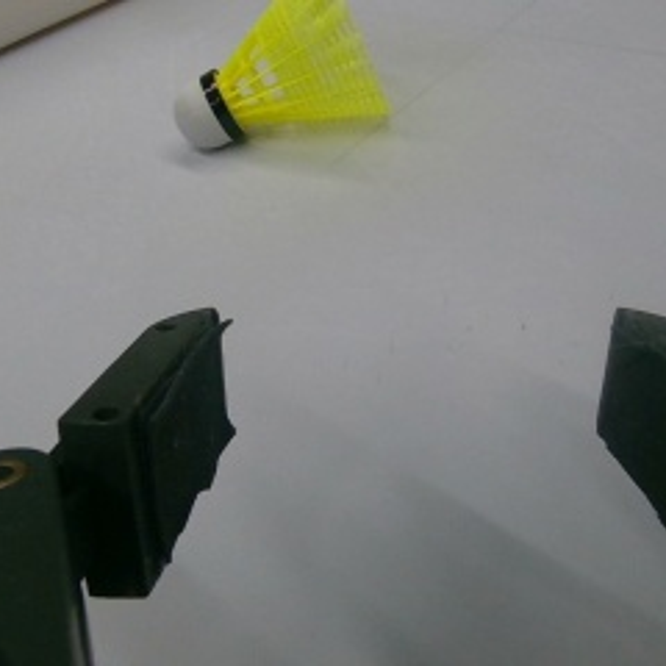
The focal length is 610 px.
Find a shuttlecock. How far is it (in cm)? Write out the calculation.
Location: (281, 76)
Opposite edges: (190, 84), (368, 55)
Span in the image = √((368 − 190)² + (84 − 55)²) = 180 px
Real span ≈ 6.8 cm
Distance from the camera = focal length × real span ÷ span in the image = 610 × 6.8 ÷ 180 = 23.0 cm
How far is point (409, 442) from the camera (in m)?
0.141
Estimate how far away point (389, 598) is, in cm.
11.8
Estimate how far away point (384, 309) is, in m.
0.172
